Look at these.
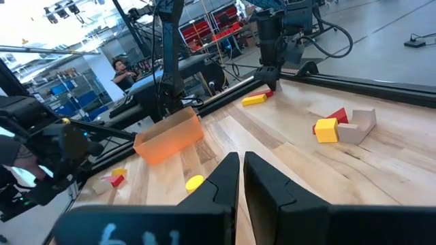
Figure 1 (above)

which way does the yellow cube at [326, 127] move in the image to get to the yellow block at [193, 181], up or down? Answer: down
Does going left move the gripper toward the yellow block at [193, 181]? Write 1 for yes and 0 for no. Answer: 1
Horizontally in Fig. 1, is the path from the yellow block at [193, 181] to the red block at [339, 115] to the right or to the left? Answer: right
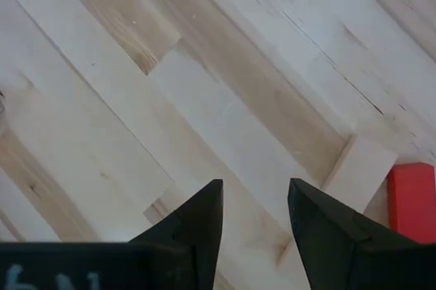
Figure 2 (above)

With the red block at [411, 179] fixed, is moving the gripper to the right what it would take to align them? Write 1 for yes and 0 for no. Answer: 1
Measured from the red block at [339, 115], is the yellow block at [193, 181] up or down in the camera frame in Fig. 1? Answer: down
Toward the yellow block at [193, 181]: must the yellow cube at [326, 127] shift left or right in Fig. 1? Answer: left
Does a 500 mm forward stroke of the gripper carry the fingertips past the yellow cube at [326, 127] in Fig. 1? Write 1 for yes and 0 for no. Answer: 1
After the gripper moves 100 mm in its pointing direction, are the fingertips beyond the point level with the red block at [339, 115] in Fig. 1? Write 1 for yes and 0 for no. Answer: 0
